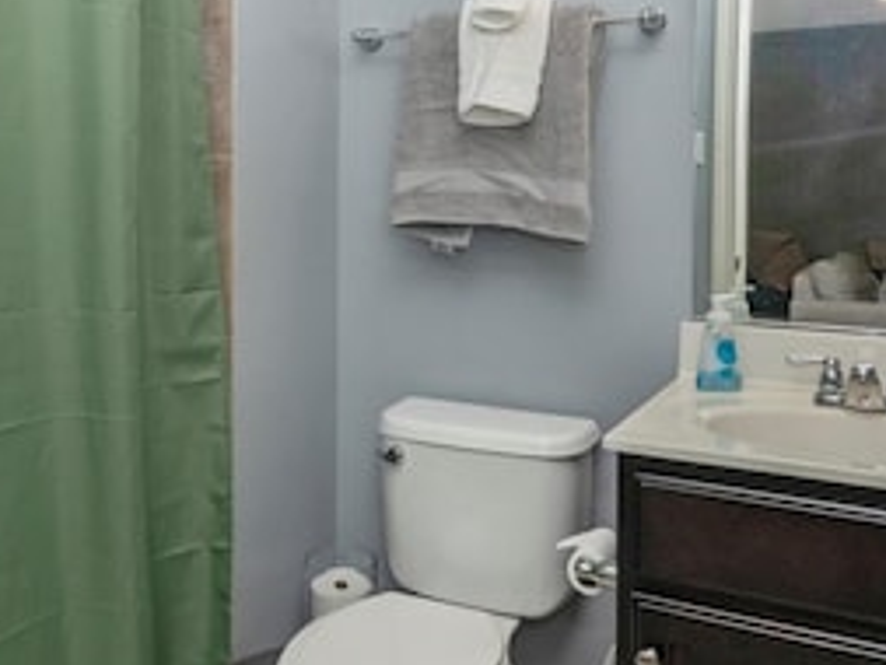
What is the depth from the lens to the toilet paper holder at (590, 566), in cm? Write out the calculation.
Opposite edges: (592, 527), (591, 598)
Physical size across the line of sight ≈ 12.0 cm
Size in the image = √((592 − 591)² + (598 − 527)²) = 71 px
Focal length ≈ 980 px
Distance from the camera = focal length × physical size / size in the image = 980 × 12.0 / 71 = 165.6 cm
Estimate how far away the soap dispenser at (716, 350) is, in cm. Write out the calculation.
Opposite edges: (719, 294), (719, 394)
Physical size across the line of sight ≈ 17.6 cm
Size in the image = 394 − 294 = 100 px
Distance from the camera = focal length × physical size / size in the image = 980 × 17.6 / 100 = 172.5 cm
